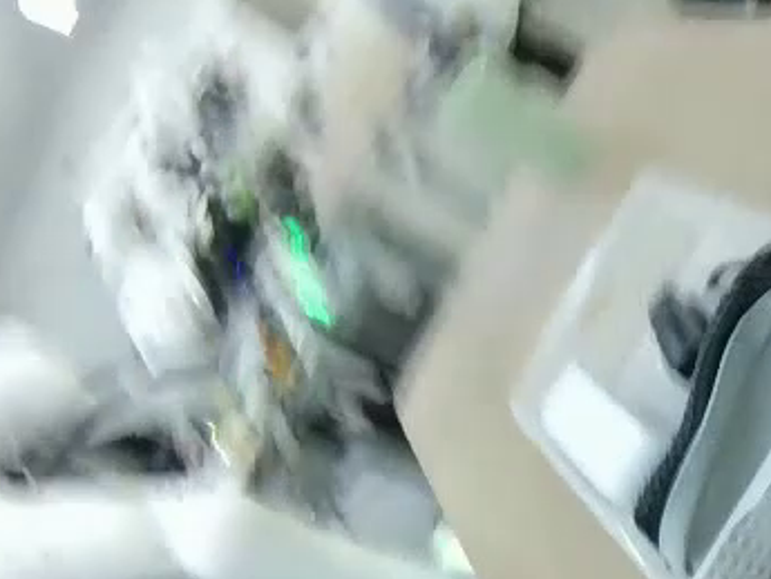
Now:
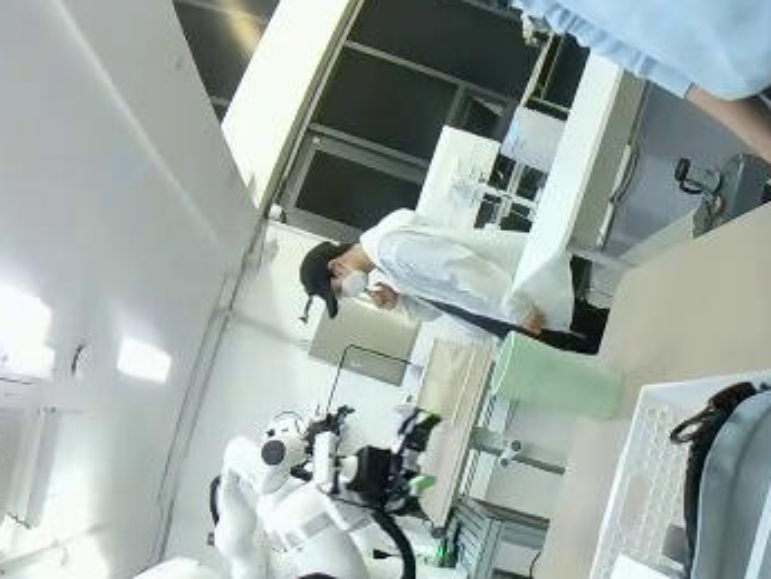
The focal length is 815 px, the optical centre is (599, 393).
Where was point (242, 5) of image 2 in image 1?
out of view
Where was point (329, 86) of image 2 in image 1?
out of view
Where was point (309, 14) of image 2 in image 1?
out of view
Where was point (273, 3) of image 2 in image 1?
out of view
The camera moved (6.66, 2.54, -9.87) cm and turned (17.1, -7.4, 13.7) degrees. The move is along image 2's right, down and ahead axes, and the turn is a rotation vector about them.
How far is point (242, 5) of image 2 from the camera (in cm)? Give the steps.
In image 1: out of view, so can't triangulate
Depth ≈ 437.7 cm
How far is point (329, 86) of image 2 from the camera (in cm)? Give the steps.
In image 1: out of view, so can't triangulate
Depth ≈ 472.0 cm
